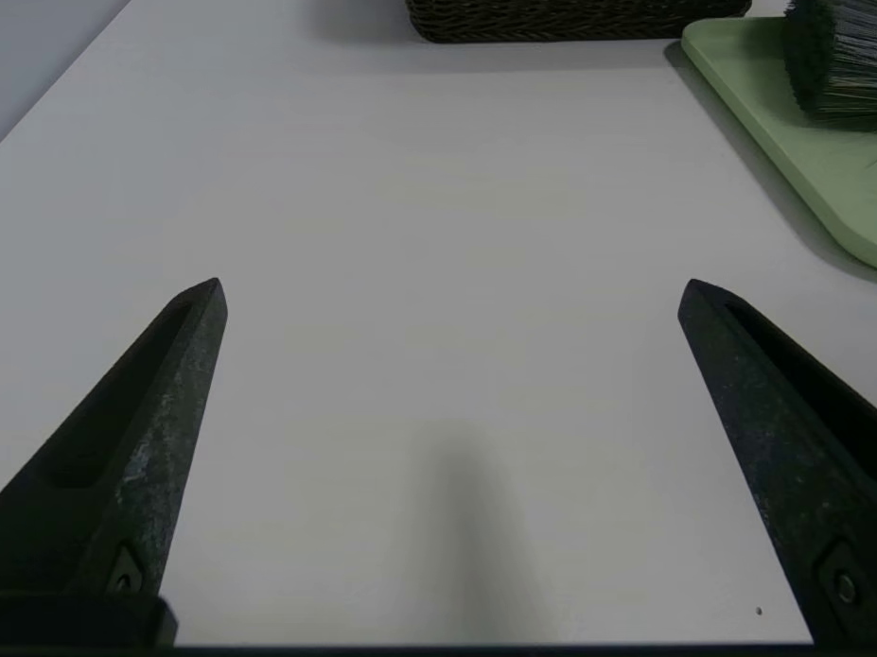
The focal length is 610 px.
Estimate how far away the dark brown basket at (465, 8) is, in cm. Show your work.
Actual size: about 23.0 cm
Opposite edges: (409, 9), (746, 9)
Apparent size = 746 - 409 = 337 px
Distance = focal length * actual size / apparent size = 610 * 23.0 / 337 = 41.6 cm
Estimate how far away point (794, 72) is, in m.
0.364
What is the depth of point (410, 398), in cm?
22.4
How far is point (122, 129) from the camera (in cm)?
36.5
